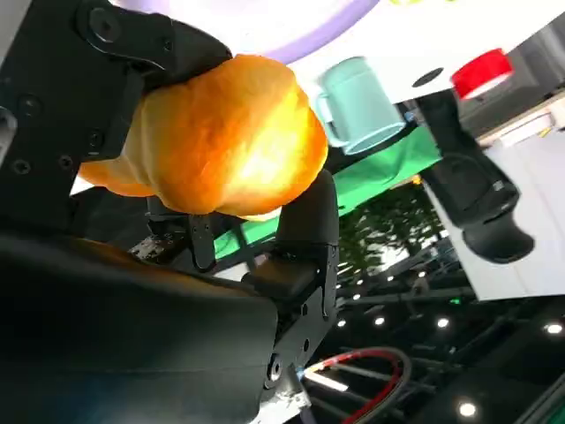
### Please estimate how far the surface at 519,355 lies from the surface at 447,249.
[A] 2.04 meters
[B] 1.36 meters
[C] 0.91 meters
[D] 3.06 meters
[A] 2.04 meters

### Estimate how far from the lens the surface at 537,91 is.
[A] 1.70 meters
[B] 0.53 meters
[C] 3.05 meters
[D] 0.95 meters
[A] 1.70 meters

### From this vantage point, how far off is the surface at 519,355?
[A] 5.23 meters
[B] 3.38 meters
[B] 3.38 meters

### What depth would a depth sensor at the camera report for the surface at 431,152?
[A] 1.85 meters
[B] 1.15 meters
[B] 1.15 meters

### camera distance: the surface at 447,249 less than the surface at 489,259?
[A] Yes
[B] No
[B] No

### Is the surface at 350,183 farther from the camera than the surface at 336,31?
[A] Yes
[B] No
[A] Yes

